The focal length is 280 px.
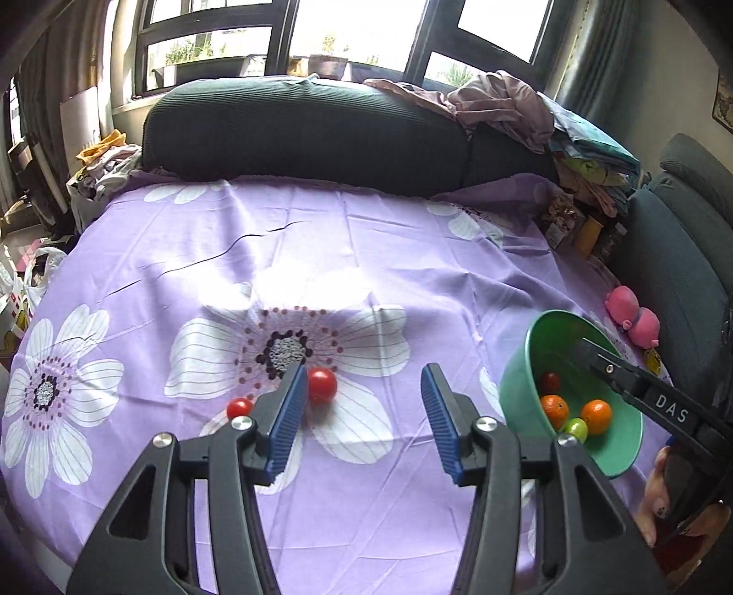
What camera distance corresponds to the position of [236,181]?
460mm

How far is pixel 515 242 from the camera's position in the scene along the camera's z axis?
475 millimetres

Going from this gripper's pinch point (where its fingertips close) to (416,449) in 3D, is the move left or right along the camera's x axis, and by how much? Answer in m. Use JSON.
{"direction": "right", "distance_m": 0.041}

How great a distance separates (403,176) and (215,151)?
39.2cm

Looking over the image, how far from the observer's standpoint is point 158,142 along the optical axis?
401 mm

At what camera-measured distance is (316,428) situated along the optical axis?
0.709 feet

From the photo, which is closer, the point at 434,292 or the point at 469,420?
the point at 469,420

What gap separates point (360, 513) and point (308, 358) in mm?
144

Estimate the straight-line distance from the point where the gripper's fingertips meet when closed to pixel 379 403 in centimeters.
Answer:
12.3

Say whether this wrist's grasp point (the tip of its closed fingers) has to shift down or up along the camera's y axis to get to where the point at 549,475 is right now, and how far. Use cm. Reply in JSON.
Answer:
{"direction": "down", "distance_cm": 1.8}

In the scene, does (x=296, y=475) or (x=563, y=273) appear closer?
(x=296, y=475)

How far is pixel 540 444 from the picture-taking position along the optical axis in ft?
0.226

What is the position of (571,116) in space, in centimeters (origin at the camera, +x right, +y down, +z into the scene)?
(55.8, -50.2, 49.0)

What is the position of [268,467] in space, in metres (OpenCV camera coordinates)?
(-0.028, 0.048, 0.065)

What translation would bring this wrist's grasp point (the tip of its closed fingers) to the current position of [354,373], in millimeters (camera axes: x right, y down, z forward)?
(-12, 34, 124)

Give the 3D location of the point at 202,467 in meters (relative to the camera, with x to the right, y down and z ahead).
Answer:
(-0.050, 0.051, 0.062)

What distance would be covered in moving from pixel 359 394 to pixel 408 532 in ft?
0.431

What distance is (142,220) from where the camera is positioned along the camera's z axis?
1.087ft

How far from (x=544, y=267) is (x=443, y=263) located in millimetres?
235

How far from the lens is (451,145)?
0.524 m

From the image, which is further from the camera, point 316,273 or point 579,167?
point 579,167

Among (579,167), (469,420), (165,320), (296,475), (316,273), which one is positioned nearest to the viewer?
(469,420)

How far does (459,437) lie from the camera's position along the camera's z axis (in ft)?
0.239

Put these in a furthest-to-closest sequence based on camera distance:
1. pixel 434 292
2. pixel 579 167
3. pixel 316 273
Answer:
pixel 579 167, pixel 434 292, pixel 316 273

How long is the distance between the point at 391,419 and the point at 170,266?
0.309 m

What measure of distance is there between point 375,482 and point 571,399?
26.9 centimetres

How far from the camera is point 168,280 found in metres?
0.265
